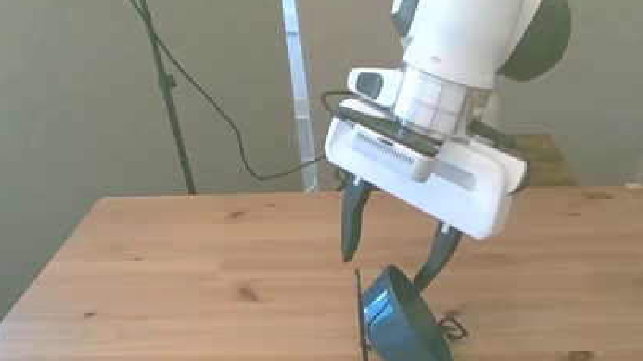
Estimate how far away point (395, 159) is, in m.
0.60
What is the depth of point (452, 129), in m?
0.56
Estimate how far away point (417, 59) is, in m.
0.54
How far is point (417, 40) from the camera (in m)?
0.55
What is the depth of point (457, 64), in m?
0.53
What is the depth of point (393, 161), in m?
0.60
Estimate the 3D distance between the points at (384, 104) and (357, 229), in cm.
14.8
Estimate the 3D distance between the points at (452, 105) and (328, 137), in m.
0.15
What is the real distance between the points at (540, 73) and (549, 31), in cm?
4.7
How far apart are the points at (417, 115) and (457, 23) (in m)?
0.08
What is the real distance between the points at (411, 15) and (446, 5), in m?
0.06
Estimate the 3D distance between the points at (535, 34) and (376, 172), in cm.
20.4
